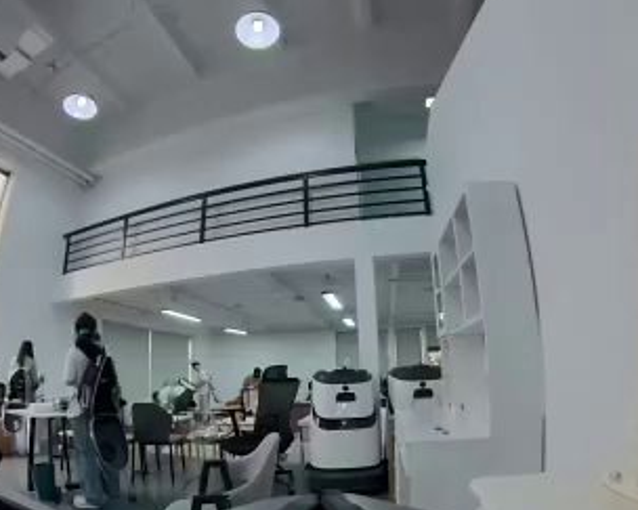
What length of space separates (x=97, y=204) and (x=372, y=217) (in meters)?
4.711

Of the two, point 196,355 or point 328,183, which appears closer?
point 328,183

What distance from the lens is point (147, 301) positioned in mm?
5051

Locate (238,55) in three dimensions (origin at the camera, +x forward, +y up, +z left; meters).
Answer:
(4.651, 3.083, 1.200)

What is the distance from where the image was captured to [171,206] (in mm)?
4608

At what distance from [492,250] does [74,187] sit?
6.858m

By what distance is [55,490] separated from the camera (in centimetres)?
172.5

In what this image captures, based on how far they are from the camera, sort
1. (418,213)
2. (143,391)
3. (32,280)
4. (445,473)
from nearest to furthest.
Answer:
(445,473) < (418,213) < (32,280) < (143,391)

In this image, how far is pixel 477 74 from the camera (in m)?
1.755

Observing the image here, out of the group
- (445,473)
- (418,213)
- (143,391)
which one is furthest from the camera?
(143,391)

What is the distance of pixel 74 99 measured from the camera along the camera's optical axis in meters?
4.066

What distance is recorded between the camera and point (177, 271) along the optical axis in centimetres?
415.4

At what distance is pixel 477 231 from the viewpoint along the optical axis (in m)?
1.341

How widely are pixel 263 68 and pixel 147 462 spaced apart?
5576 mm

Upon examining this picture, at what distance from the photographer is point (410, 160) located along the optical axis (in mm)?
4044

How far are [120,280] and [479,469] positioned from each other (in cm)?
498.1

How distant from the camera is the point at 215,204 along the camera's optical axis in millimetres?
4395

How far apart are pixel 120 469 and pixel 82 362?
3.114 ft

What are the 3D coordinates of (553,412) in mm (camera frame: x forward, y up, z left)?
(946, -556, -914)

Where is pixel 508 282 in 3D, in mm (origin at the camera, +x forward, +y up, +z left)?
(1231, -85, -803)

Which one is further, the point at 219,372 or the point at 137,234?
the point at 219,372

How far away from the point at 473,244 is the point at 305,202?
2905mm

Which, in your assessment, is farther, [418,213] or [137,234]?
[137,234]
